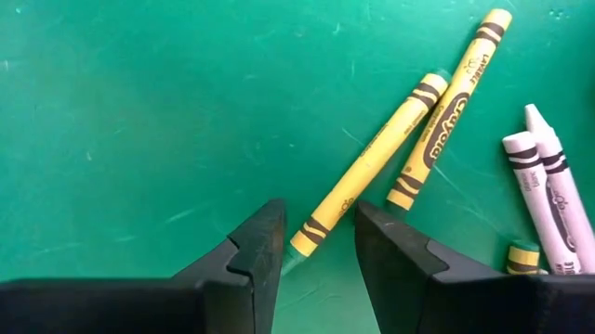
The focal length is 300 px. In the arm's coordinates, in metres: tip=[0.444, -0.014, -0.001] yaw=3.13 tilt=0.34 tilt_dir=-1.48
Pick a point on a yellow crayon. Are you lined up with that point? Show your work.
Yellow crayon: pixel (373, 162)
Going straight down, the gripper lands at: (325, 216)
Gap right in the image ≈ 0.017 m
Gap up in the image ≈ 0.019 m
Image right, in the arm's axes = (cos(yaw), sin(yaw)) = (cos(3.13), sin(3.13)) = (-1.000, 0.012)
Image up, in the arm's axes = (-sin(yaw), cos(yaw)) = (-0.012, -1.000)
Move = gap right × image right + gap up × image up = 0.017 × (-1.000, 0.012) + 0.019 × (-0.012, -1.000) = (-0.017, -0.019) m
Goal = tip + move = (0.444, -0.014) + (-0.017, -0.019) = (0.427, -0.033) m
Length of the move = √((-0.017)² + (-0.019)²) = 0.025 m
Lined up (within 0.02 m)? 0.025 ≥ 0.02, so no
